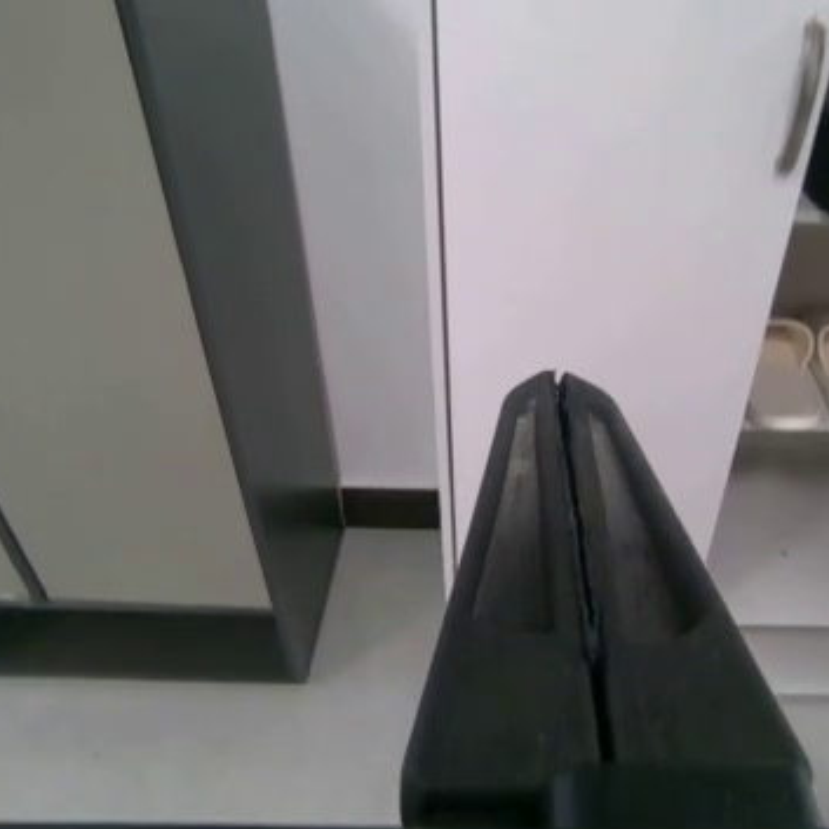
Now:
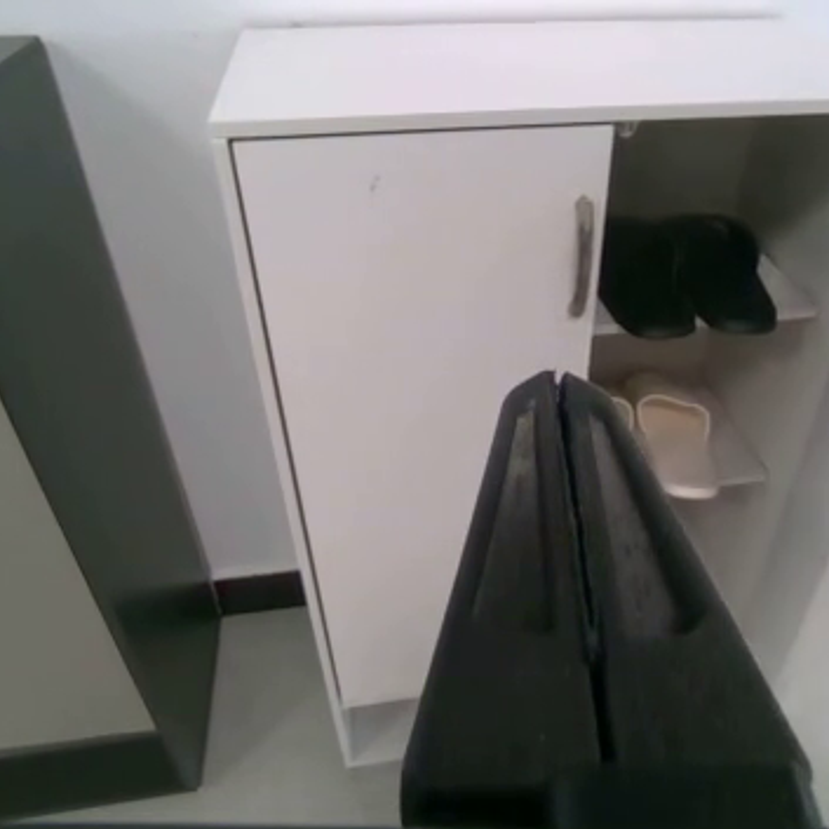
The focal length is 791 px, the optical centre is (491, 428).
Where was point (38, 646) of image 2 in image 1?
[176, 496]
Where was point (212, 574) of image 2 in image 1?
[341, 480]
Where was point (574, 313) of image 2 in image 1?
[781, 171]
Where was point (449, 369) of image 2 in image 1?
[631, 227]
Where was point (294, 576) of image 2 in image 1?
[431, 495]
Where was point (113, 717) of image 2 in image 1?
[236, 592]
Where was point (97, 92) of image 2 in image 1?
out of view
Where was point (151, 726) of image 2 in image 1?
[270, 605]
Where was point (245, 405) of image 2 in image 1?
[397, 301]
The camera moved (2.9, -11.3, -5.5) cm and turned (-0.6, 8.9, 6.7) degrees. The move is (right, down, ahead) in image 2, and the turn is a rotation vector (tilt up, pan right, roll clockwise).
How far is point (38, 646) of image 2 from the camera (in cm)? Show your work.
Match in image 1: (176, 496)
Lens distortion: small
With the camera's turn undone = (176, 496) rotated by (0.6, -8.9, -6.7) degrees = (35, 539)
Disparity in y = 539 - 646 = -107 px
Pixels from centre = 539 - 428 = 111 px
Depth = (focal length * move down - pixels from centre * move ahead) / disparity = (791 * (-11.3) - 111 * (-5.5)) / (-107) = (-8938.3 - (-610.5)) / (-107) = -8327.8 / (-107) = 77.8 cm
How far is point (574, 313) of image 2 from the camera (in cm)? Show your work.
Match in image 1: (781, 171)
Lens distortion: small
With the camera's turn undone = (781, 171) rotated by (0.6, -8.9, -6.7) degrees = (618, 148)
Disparity in y = 148 - 313 = -165 px
Pixels from centre = 148 - 428 = -280 px
Depth = (focal length * move down - pixels from centre * move ahead) / disparity = (791 * (-11.3) - (-280) * (-5.5)) / (-165) = (-8938.3 - 1540) / (-165) = -10478.3 / (-165) = 63.5 cm
